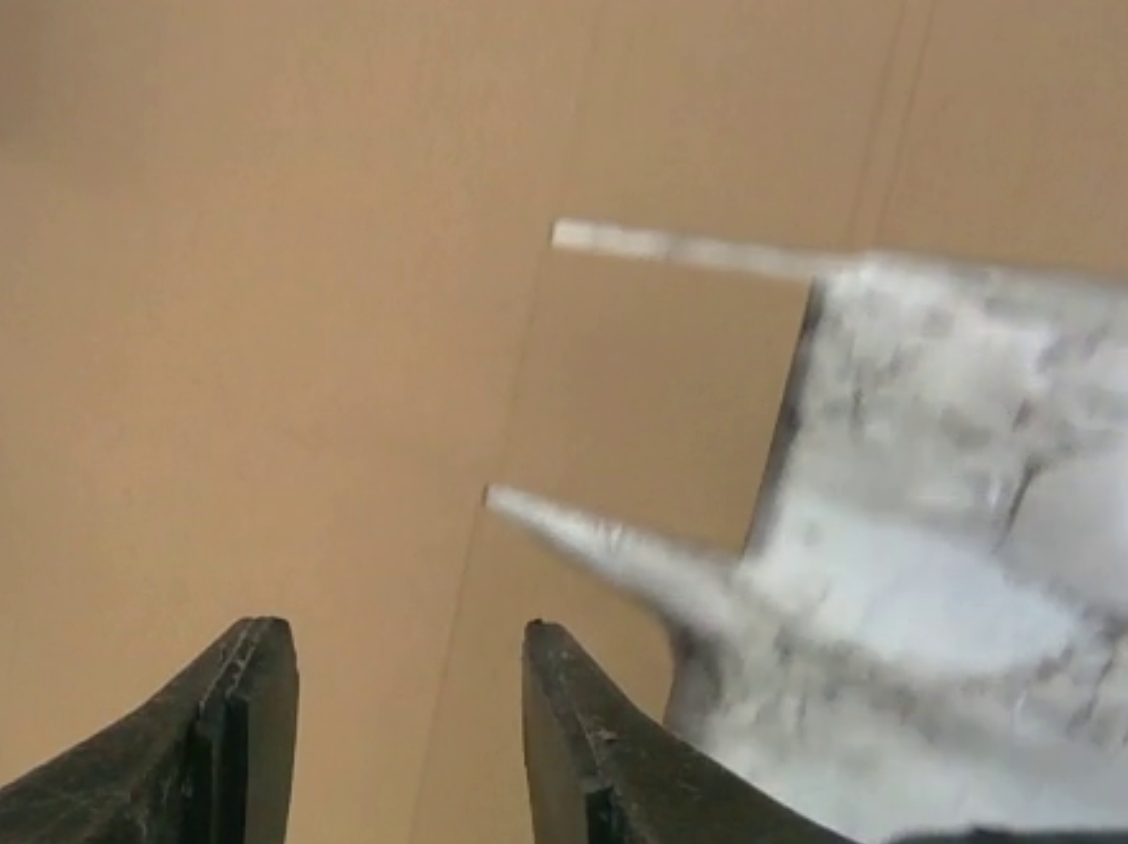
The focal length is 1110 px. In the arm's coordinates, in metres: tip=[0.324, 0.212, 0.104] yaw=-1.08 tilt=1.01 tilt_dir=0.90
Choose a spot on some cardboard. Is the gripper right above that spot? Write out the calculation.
Cardboard: pixel (244, 106)
Spot straight below the gripper: (659, 600)
Offset right in the picture ~ -0.106 m
Offset up in the picture ~ 0.121 m
Picture right, in the arm's axes = (cos(yaw), sin(yaw)) = (cos(-1.08), sin(-1.08)) = (0.471, -0.882)
Picture up, in the arm's axes = (-sin(yaw), cos(yaw)) = (0.882, 0.471)
Move = offset right * picture right + offset up * picture up = -0.106 * (0.471, -0.882) + 0.121 * (0.882, 0.471) = (0.057, 0.150) m
Target = tip + move = (0.324, 0.212) + (0.057, 0.150) = (0.381, 0.362) m
Length of the move = sqrt(0.057**2 + 0.150**2) = 0.160 m
Lined up (within 0.02 m)? 0.160 >= 0.02, so no
